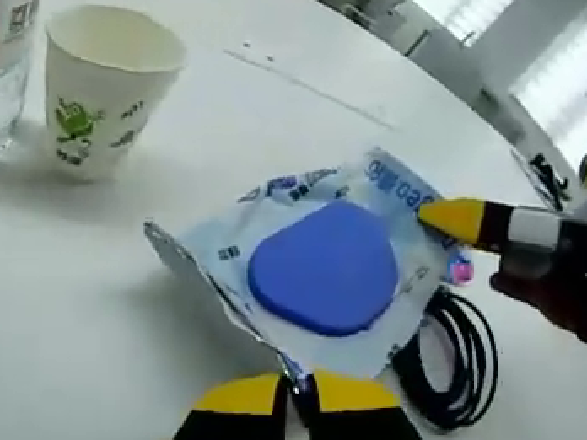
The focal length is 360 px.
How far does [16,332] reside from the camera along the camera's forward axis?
0.115 meters

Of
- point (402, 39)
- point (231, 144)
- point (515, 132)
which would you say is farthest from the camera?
point (402, 39)

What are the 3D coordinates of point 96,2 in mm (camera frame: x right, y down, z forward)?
(-215, -236, 293)

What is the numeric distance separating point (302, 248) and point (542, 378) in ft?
1.282

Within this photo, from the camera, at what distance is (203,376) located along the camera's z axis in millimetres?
156

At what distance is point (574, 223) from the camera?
6.48 inches

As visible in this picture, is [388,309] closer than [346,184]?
Yes

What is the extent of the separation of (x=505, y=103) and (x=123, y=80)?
311.5cm

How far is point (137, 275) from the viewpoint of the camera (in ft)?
0.553

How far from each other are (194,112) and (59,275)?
17.5cm

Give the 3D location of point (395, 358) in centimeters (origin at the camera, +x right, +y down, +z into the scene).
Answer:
(6.9, 9.3, 22.2)

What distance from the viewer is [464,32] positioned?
2978 millimetres

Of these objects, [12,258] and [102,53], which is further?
[102,53]

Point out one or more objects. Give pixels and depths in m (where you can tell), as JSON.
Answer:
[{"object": "coiled black cable", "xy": [461, 366]}, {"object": "paper cup", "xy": [103, 85], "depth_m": 0.130}, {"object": "flat wet-wipe pack", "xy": [328, 270], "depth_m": 0.188}]

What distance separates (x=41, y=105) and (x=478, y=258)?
1.574ft

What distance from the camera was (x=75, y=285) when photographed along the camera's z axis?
0.477ft

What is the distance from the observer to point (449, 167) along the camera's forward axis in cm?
56.0

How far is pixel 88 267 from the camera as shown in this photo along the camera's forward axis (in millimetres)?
155
